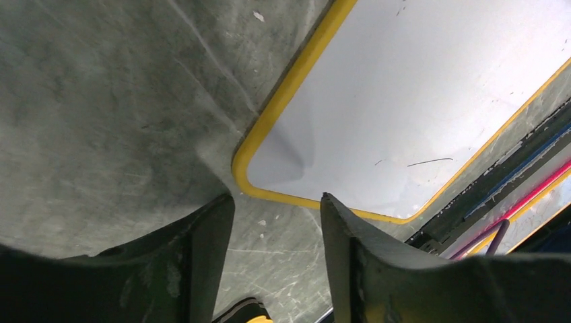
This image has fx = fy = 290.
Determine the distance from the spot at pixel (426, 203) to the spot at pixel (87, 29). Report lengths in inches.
My estimate is 11.1 in.

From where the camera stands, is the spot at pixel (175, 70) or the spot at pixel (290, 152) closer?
The spot at pixel (175, 70), by the look of it.

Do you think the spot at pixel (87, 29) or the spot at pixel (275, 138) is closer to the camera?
The spot at pixel (87, 29) is nearer.

